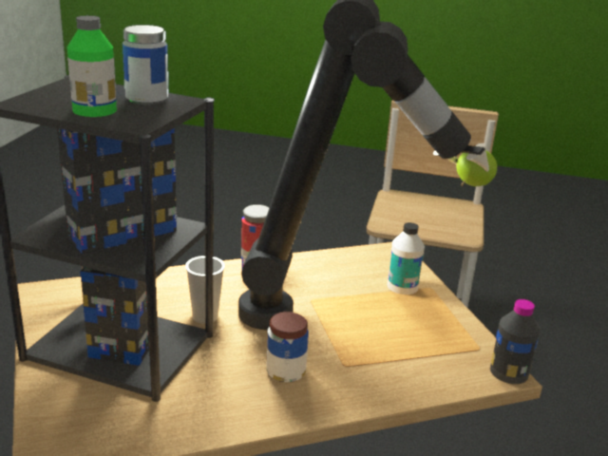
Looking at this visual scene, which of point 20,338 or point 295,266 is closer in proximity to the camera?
point 20,338

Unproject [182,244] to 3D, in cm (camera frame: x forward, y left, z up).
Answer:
(112.4, 18.9, -2.6)

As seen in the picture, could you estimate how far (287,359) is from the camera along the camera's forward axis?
3.811 feet

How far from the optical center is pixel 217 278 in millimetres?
1285

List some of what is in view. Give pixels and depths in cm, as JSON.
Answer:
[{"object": "cup", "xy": [199, 287], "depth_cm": 128.3}, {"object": "bottle", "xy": [515, 344], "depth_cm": 118.6}, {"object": "jar", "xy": [145, 65], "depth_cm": 102.5}, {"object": "box", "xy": [114, 189], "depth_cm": 106.7}]

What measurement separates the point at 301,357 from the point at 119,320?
0.300m

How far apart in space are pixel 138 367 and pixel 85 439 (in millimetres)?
163

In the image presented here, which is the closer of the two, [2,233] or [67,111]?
[67,111]

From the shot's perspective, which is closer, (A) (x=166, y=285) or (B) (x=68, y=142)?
(B) (x=68, y=142)

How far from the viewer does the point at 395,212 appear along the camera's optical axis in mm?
2869

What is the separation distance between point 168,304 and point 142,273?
34.7 centimetres

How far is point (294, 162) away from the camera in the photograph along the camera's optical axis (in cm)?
118.9

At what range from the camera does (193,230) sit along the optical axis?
1170 mm

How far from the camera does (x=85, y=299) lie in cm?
114.6

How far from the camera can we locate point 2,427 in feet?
7.608

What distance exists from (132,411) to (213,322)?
0.233 metres

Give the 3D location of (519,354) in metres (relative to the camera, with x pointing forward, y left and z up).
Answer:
(1.193, -0.357, -0.210)

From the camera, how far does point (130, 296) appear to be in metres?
1.128
